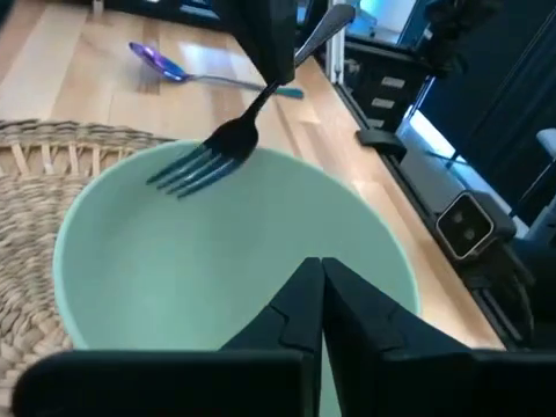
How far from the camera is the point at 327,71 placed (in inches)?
21.79

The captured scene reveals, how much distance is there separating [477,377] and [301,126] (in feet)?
1.320

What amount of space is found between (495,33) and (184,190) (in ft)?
8.289

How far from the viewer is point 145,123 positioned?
0.348m

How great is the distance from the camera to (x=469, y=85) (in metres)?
2.294

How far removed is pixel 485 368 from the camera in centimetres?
3.4

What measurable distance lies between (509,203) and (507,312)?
2.091m

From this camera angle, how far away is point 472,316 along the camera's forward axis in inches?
11.00

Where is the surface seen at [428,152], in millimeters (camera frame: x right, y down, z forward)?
(985, -368, 2433)

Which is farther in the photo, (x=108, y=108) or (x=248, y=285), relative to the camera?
(x=108, y=108)

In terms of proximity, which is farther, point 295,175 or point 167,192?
point 295,175

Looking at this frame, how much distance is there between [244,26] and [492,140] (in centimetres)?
235.0

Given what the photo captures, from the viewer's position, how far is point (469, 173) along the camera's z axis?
89.52 inches

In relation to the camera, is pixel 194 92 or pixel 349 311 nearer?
pixel 349 311

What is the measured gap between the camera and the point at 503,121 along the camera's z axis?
2.091 m

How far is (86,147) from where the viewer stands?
0.975 feet

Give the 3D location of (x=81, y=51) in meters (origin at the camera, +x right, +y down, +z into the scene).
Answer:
(-0.214, -0.171, 0.413)

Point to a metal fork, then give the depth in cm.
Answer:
[205, 156], 21.0 cm
